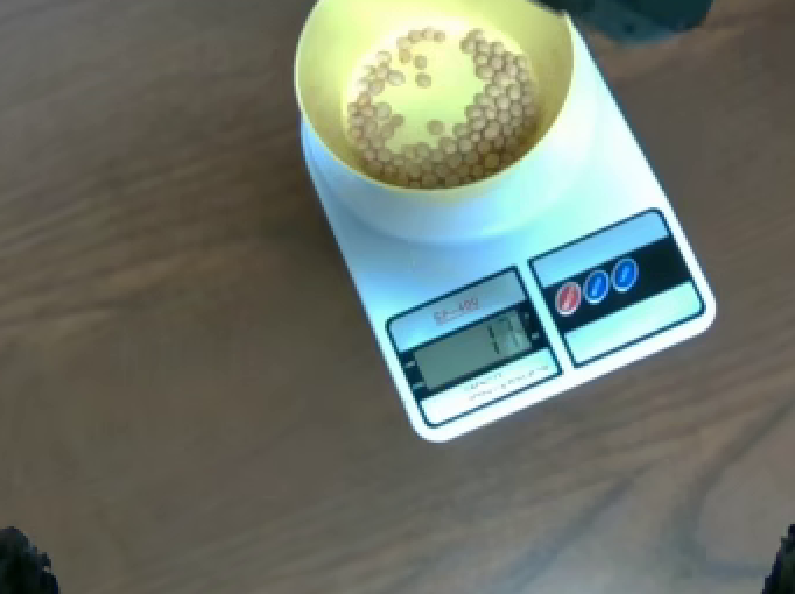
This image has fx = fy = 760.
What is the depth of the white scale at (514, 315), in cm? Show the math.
Physical span ~ 15.0 cm
Edge pixels: (360, 290), (650, 169)
Span in pixels = sqrt((650 - 360)**2 + (290 - 169)**2) = 314 px
Depth = focal length * physical span / span in pixels = 760 * 15.0 / 314 = 36.3 cm
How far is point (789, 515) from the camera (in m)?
0.341
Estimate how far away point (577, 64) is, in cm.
30.6
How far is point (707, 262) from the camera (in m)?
0.371
